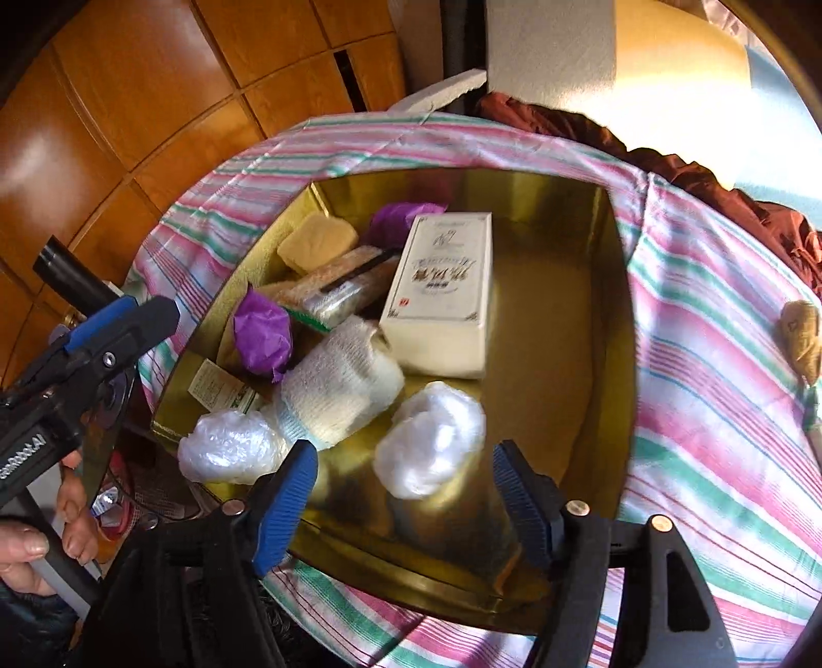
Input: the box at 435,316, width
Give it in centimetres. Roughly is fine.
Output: 5 cm
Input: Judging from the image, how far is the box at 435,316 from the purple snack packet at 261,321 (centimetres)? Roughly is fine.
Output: 10 cm
